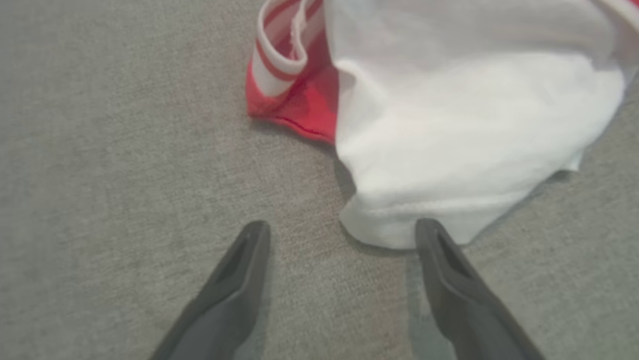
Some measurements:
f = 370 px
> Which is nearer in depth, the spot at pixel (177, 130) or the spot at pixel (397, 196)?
The spot at pixel (397, 196).
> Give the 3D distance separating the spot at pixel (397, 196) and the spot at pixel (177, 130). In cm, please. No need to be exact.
8 cm.
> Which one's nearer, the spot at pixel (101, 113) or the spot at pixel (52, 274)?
The spot at pixel (52, 274).
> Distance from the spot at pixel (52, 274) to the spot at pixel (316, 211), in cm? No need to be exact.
8 cm.
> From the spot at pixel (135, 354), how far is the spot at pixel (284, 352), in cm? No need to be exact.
4 cm.
